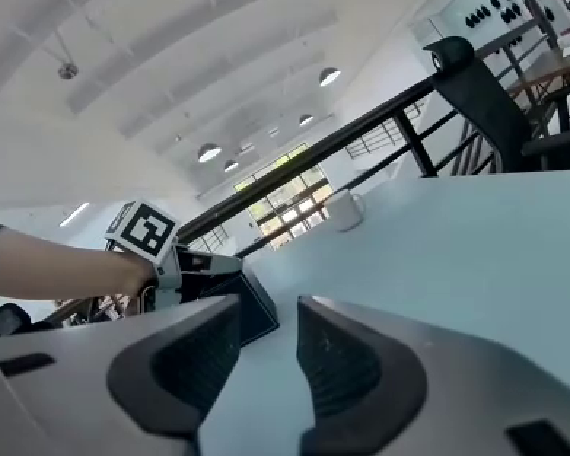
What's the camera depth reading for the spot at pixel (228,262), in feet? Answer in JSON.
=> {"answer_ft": 1.1}
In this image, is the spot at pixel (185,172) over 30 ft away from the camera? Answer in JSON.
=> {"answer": false}
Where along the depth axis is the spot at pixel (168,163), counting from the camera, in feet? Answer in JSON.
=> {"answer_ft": 18.2}
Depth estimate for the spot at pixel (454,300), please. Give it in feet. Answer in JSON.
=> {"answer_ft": 0.8}
